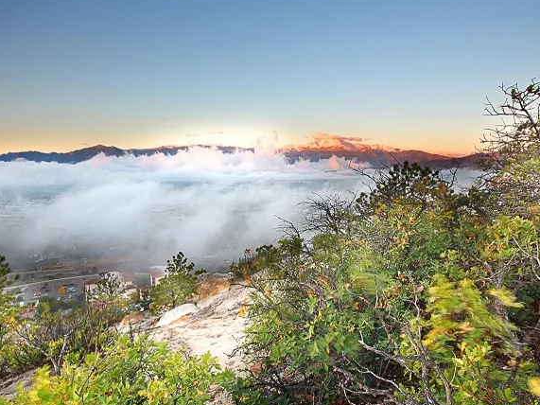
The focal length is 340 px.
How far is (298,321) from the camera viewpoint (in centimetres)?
541

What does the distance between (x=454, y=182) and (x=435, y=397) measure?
19.7ft

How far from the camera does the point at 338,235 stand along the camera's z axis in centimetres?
838

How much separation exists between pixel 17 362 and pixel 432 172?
67.1ft

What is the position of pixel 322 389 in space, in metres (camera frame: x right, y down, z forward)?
(0.84, 2.97, 5.33)

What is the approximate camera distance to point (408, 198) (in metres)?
8.93

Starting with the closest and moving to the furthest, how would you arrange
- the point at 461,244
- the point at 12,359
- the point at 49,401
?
1. the point at 49,401
2. the point at 461,244
3. the point at 12,359

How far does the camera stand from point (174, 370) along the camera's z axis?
374cm

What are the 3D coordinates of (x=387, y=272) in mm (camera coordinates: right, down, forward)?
(1919, 1137, 5412)

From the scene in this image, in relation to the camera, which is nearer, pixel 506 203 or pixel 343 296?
pixel 506 203

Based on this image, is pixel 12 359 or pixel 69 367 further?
pixel 12 359

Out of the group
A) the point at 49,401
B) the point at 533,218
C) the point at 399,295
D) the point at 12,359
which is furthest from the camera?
the point at 12,359

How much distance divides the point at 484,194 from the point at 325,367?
13.4 feet

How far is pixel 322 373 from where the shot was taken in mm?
5469

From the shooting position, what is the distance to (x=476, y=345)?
270 centimetres

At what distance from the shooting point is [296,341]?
5.18 m

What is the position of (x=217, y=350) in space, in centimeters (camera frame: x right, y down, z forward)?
(-194, 570, 1328)

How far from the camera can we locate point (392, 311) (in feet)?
15.5

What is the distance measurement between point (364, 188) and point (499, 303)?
31.4 ft

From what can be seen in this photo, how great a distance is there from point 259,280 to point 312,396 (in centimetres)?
220

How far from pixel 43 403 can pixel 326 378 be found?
3812 millimetres

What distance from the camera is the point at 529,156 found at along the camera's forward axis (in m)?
5.47

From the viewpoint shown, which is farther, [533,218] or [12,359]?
[12,359]
